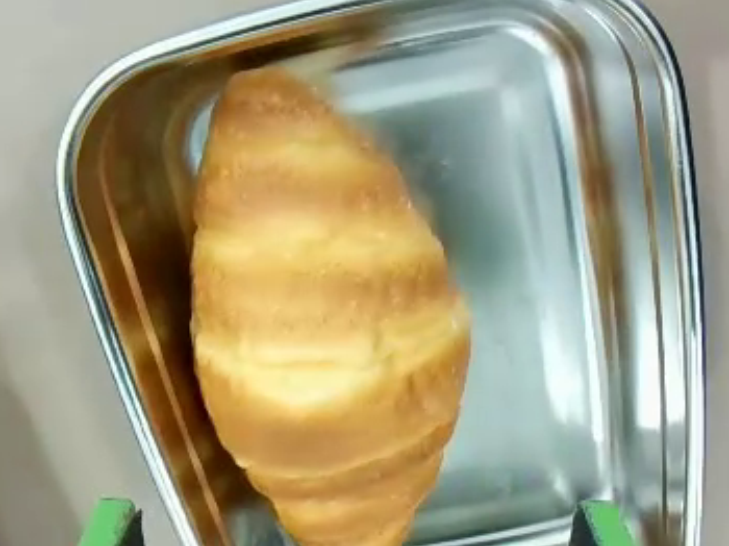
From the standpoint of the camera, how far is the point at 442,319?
0.176 metres

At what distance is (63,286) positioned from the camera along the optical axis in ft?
0.702

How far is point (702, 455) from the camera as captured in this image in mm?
167

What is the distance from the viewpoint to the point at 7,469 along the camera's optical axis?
237mm

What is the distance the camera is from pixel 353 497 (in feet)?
0.603

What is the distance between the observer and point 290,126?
16.7cm

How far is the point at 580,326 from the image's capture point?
0.689 ft

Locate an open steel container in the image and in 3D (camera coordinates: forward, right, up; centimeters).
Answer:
(605, 271), at (20.0, 6.6, 0.1)

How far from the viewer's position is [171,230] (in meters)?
0.187

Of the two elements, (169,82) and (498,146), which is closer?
(169,82)

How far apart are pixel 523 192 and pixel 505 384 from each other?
0.059 meters

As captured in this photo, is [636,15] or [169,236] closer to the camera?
[636,15]

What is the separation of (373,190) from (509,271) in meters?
0.058

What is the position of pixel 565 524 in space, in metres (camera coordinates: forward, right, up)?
(0.229, 0.065, -0.081)

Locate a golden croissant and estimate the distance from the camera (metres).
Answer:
(328,346), 0.162 metres

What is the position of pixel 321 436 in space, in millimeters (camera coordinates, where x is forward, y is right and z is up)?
(168, -10, -37)

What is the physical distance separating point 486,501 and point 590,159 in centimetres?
11.4

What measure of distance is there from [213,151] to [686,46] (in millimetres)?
128
